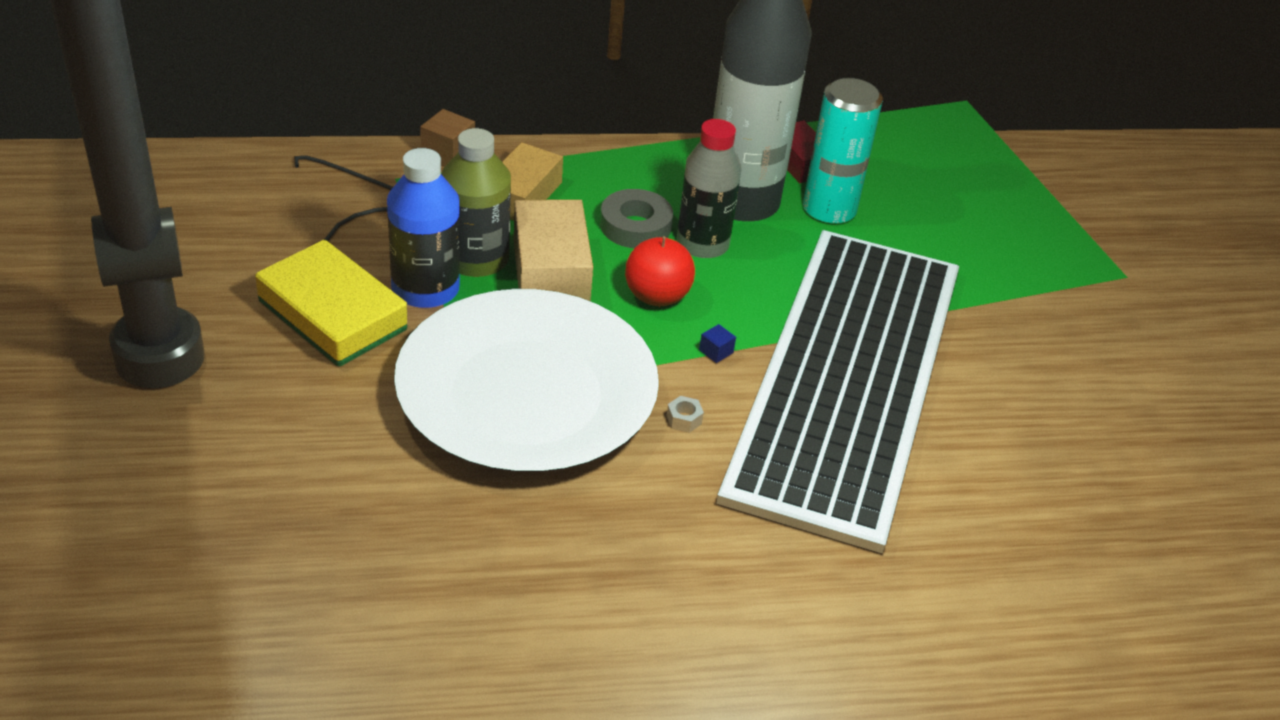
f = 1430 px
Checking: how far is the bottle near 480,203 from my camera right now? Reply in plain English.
4.0 feet from the camera.
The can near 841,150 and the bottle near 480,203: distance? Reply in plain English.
Best guess: 1.1 feet.
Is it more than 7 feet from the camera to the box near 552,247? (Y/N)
N
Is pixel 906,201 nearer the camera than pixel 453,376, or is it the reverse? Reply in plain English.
I'd say pixel 453,376.
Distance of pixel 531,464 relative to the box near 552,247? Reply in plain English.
They're about 0.8 feet apart.
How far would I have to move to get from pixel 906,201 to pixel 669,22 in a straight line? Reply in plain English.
Close to 6.1 feet.
